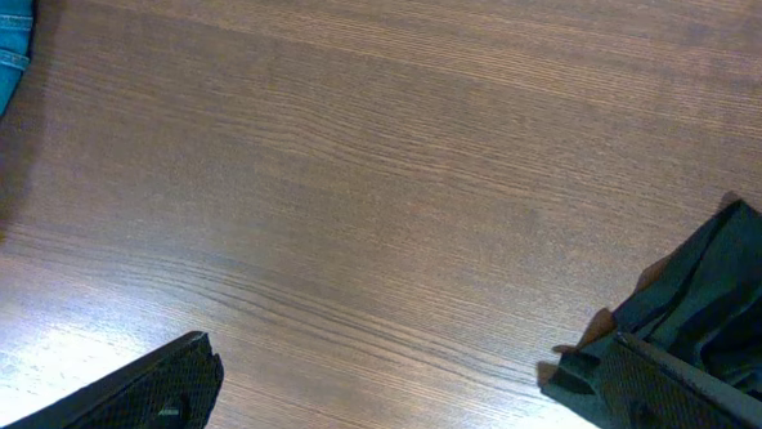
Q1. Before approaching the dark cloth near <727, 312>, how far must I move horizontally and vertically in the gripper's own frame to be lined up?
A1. right: 10.5in / down: 6.2in

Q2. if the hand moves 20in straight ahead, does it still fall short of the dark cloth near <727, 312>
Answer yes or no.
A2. no

